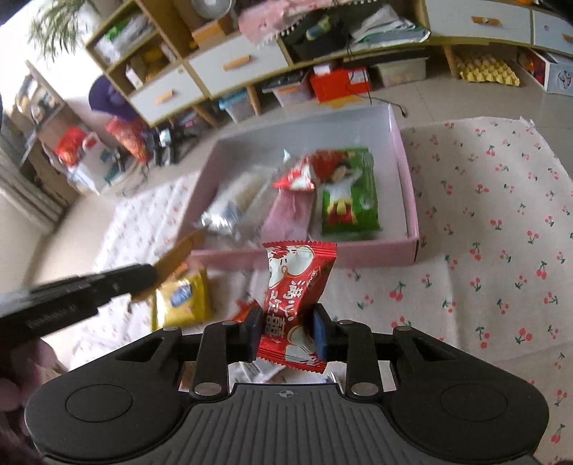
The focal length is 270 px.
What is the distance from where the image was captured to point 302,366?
12.6 centimetres

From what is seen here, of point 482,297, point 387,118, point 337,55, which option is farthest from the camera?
point 337,55

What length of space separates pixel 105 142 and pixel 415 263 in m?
1.95

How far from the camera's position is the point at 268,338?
0.424 feet

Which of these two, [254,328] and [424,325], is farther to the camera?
[424,325]

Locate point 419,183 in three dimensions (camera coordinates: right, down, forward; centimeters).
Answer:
(14.2, -6.8, 25.8)

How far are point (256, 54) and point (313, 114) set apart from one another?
74.3 cm

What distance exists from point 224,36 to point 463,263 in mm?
1033

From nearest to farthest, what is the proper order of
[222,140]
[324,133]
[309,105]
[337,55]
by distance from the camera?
[324,133] < [222,140] < [337,55] < [309,105]

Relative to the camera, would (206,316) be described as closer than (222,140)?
Yes

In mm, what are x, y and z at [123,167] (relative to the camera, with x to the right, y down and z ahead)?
(-1053, -507, 1432)

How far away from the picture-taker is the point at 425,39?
0.61 meters

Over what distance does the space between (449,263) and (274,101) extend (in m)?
1.13

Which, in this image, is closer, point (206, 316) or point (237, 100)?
point (206, 316)

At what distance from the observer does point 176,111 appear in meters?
1.05

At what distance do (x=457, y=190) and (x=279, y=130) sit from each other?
23.8 centimetres

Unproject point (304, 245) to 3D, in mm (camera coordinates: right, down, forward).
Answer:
(10, -1, 148)

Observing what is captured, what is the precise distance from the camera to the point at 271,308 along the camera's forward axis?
0.439 feet

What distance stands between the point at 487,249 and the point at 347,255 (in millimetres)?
136

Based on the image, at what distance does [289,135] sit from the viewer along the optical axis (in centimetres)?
34.4

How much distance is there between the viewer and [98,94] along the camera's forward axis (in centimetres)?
93.9

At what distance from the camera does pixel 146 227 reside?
0.41 metres

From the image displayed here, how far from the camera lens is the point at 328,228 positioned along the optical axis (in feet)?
0.76
